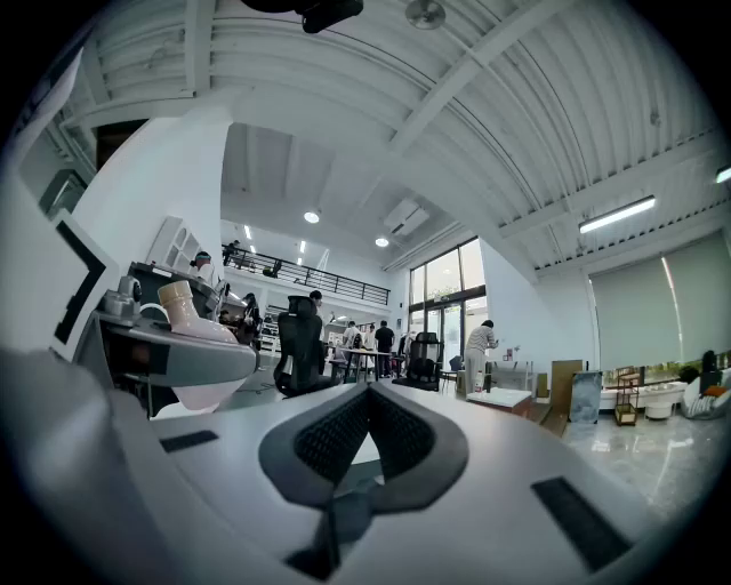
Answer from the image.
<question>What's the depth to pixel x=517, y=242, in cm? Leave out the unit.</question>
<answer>216.6</answer>
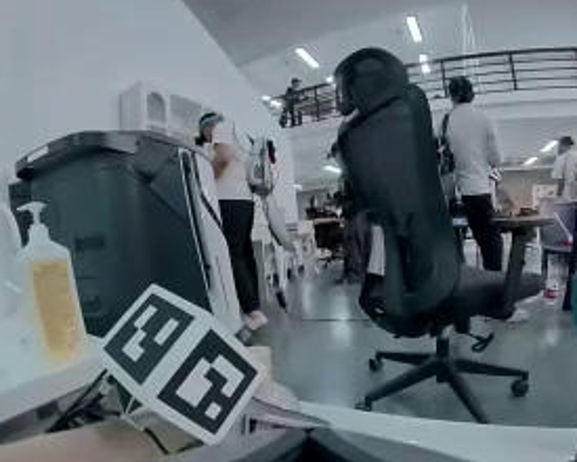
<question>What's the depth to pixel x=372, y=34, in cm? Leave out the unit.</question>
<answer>574.8</answer>
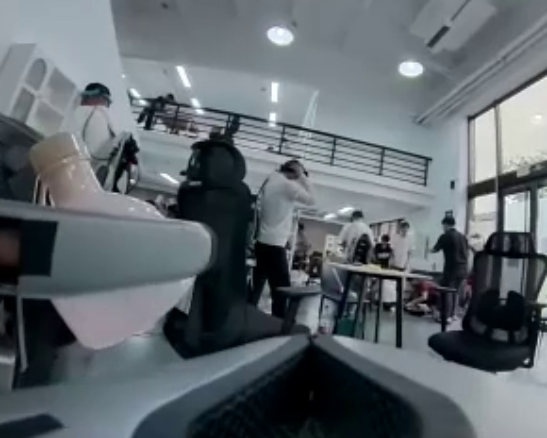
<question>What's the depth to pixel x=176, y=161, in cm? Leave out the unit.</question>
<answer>601.2</answer>
